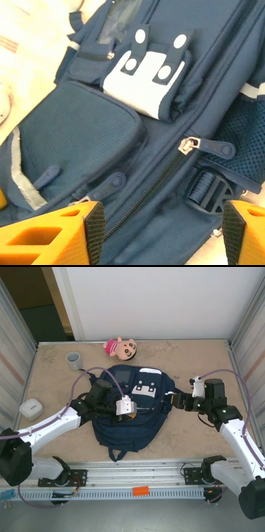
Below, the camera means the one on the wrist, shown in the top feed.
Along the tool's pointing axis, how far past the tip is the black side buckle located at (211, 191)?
7.9 centimetres
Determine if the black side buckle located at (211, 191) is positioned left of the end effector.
Nope
